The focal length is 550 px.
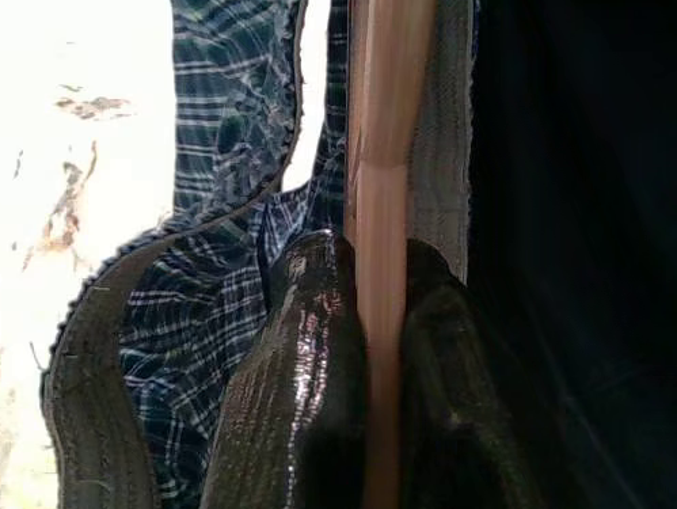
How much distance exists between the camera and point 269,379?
0.062 meters

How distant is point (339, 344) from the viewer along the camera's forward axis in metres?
0.065

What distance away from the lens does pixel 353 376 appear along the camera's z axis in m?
0.063

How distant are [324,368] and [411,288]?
1.8cm

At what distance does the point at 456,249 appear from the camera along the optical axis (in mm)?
107

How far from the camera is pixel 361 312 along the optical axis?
0.237 feet

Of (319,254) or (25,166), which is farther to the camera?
(25,166)

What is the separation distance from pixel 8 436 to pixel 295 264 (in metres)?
0.882

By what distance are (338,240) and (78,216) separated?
39.01 inches

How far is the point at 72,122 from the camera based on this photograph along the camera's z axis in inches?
41.53

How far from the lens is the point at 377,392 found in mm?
69

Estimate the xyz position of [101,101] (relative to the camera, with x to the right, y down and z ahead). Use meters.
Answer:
(-0.487, -0.315, 1.086)

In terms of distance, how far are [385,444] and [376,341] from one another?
1.3 centimetres

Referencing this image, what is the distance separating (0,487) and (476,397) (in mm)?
891

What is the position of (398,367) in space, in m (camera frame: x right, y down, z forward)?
(0.008, 0.014, 0.070)

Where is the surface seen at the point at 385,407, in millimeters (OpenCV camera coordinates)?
(6, 19, 69)

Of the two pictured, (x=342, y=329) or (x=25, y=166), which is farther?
(x=25, y=166)

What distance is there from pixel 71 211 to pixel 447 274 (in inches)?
39.94

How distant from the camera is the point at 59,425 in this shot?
14.0cm

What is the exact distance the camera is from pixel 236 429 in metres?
0.059
